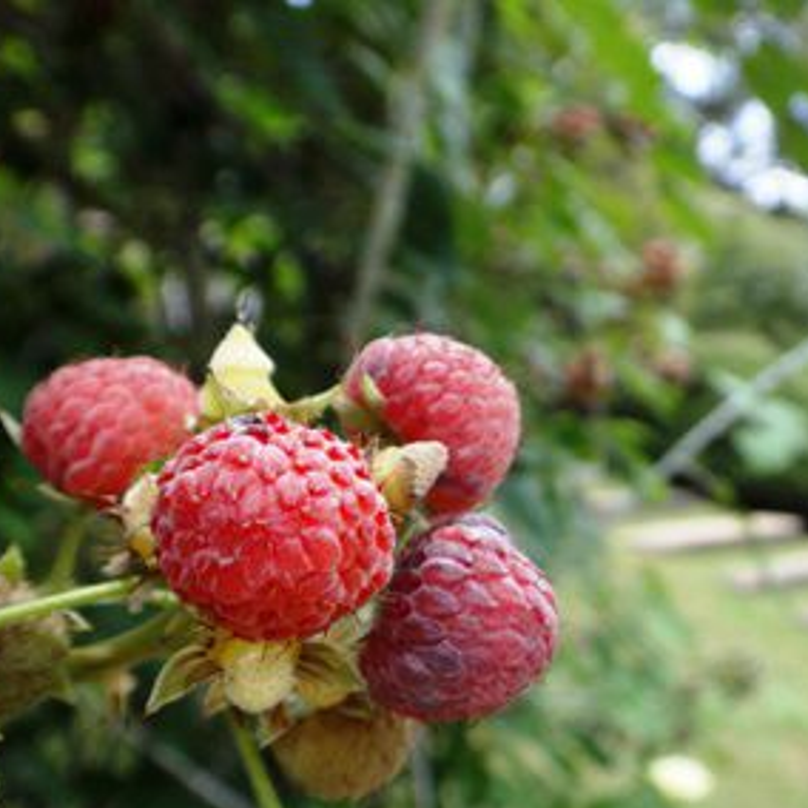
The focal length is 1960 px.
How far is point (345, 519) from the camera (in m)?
0.141
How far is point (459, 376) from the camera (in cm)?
15.1
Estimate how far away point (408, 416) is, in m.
0.152
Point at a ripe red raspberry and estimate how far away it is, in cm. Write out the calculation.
Position in the image: (271, 527)
Opposite edges: (157, 487), (388, 570)
Apparent size = sqrt((388 - 157)^2 + (570 - 487)^2) = 245 px
Real size ≈ 1.7 cm
Distance = focal length * real size / apparent size = 1960 * 1.7 / 245 = 13.6 cm
